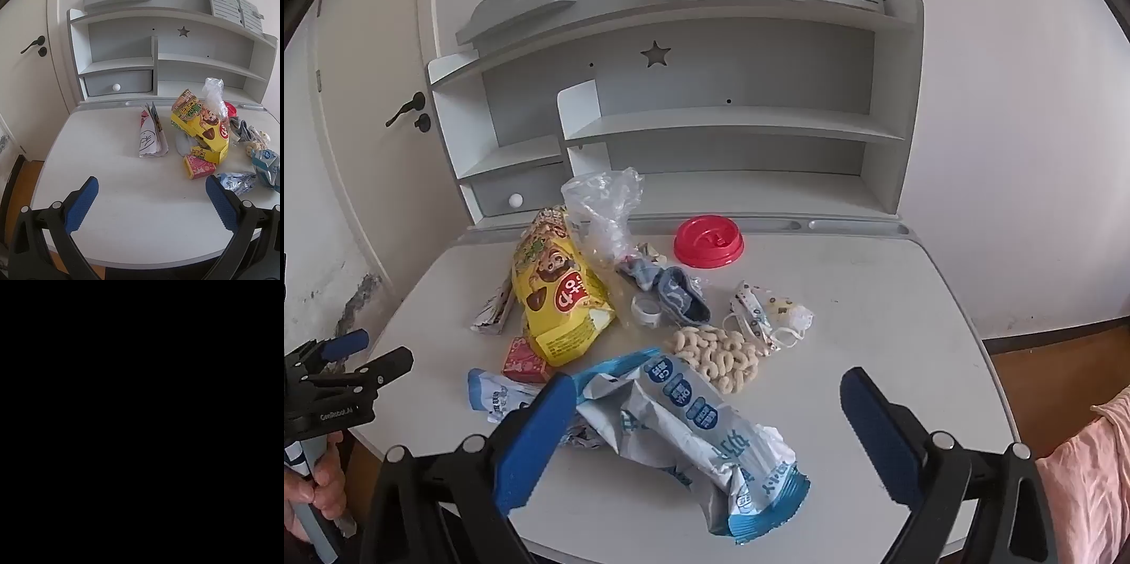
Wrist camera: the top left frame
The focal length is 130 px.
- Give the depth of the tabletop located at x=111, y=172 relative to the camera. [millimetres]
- around 235 mm
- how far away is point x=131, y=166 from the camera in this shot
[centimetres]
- around 24.3 cm
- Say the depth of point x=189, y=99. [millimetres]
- around 235 mm
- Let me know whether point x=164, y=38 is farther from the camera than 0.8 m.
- no
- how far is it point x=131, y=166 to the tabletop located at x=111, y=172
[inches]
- around 1.5 in
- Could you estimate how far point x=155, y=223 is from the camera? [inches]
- around 6.6 in
